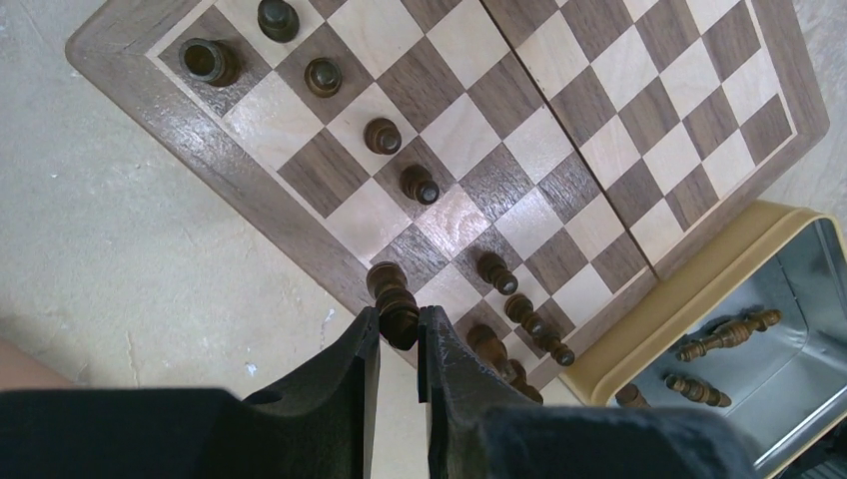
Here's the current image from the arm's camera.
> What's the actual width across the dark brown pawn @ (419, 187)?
15 mm
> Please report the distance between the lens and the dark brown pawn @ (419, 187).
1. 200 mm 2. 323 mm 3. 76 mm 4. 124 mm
1
